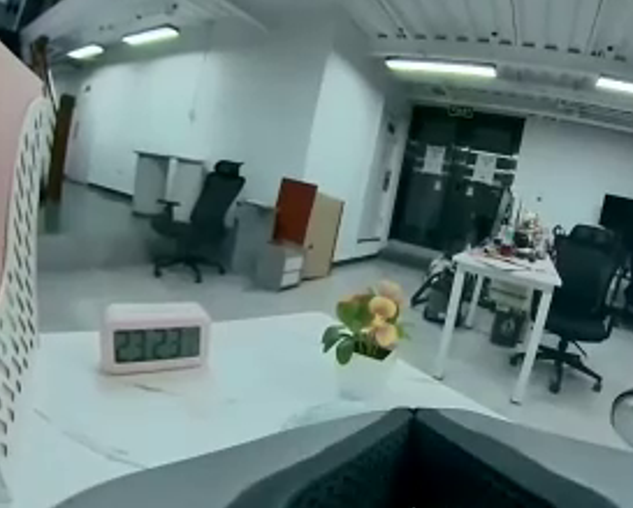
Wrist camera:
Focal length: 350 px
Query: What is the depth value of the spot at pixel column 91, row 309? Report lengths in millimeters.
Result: ~2156 mm
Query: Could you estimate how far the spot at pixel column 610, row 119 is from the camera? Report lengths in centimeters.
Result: ~316.0 cm
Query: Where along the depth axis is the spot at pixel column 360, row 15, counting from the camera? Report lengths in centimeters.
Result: ~318.6 cm
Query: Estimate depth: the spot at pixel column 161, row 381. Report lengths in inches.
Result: ~16.6 in
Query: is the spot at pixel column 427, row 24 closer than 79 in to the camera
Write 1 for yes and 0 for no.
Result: 0
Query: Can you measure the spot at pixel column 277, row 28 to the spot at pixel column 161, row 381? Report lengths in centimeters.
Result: ~403.3 cm
